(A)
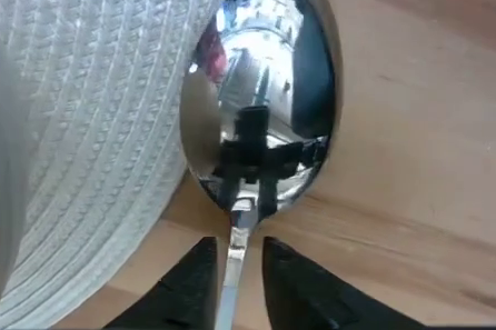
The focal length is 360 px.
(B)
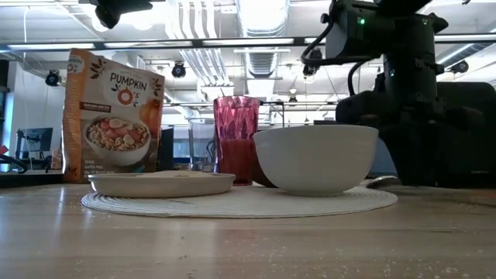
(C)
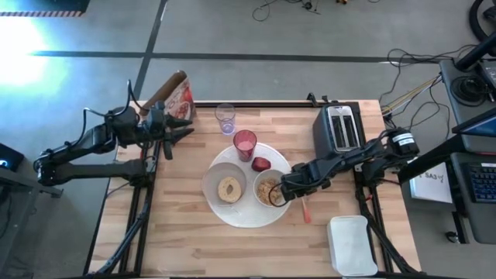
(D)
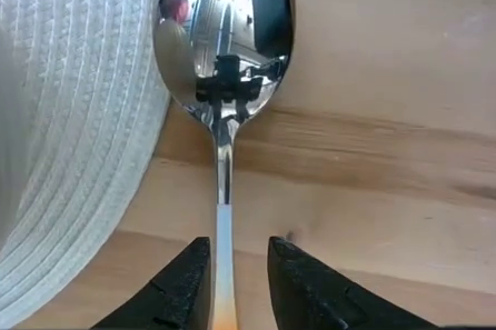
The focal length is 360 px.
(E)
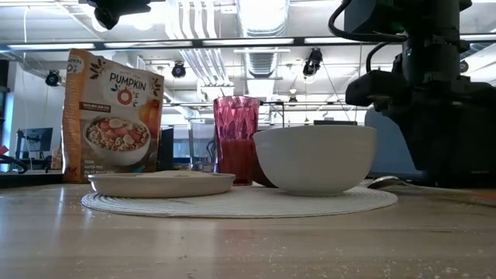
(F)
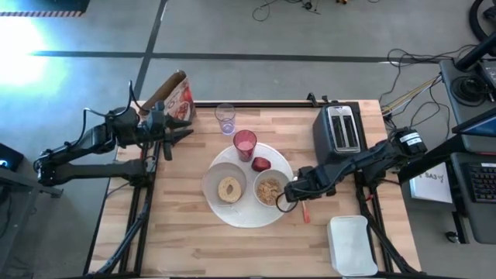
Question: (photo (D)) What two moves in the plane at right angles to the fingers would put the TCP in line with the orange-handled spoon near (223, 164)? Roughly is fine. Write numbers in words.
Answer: left: zero inches and up: one inch

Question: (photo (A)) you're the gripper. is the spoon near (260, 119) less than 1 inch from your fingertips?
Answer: nope

